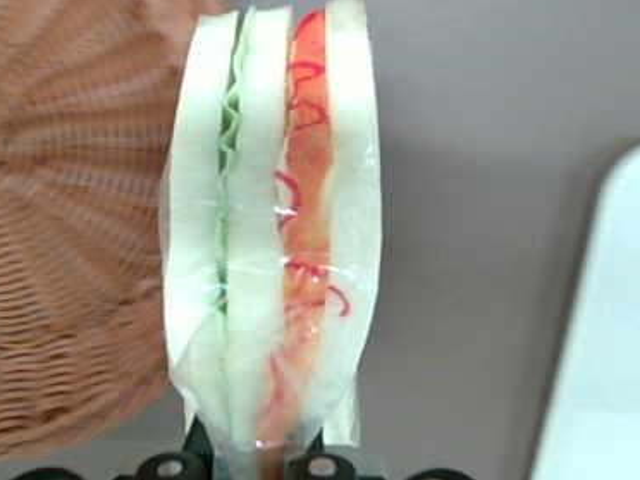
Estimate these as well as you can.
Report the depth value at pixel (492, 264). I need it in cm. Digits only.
35.2
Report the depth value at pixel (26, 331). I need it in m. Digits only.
0.346
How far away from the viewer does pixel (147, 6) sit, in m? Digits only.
0.292
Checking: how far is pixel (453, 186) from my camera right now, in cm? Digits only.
34.0
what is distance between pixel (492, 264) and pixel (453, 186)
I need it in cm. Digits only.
4.8
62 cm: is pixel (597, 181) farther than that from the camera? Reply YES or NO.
NO
